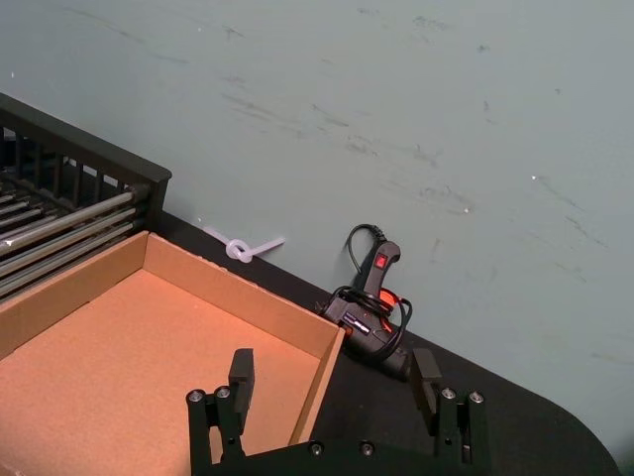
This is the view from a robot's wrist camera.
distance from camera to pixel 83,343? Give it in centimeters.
about 27.5cm
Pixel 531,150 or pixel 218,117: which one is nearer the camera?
pixel 531,150
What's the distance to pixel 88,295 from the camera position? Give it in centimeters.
about 30.5cm
